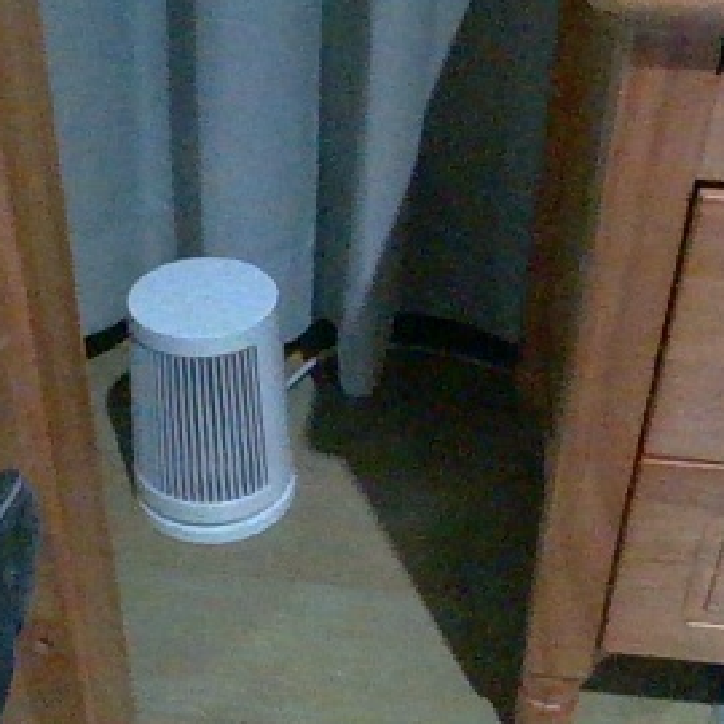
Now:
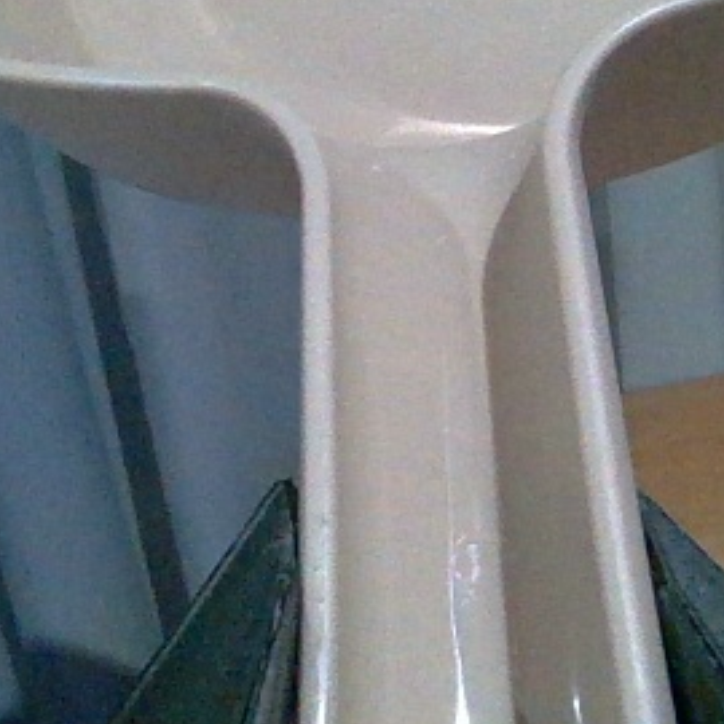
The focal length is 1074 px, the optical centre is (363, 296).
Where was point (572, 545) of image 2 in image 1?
moved
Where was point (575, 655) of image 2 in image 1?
moved
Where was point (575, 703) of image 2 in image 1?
moved
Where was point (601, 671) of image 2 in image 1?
moved
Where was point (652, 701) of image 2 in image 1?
moved
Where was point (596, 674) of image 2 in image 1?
moved
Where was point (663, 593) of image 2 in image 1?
on the gripper
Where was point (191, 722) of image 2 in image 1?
on the gripper
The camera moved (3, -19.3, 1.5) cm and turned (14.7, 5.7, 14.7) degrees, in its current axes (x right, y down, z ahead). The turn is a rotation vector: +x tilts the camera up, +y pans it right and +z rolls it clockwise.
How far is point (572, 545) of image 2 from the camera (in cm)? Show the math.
Match in image 1: it moved, so can't triangulate
Depth by eye ≈ 8.4 cm
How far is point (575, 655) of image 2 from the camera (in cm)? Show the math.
Match in image 1: it moved, so can't triangulate
Depth by eye ≈ 8.2 cm
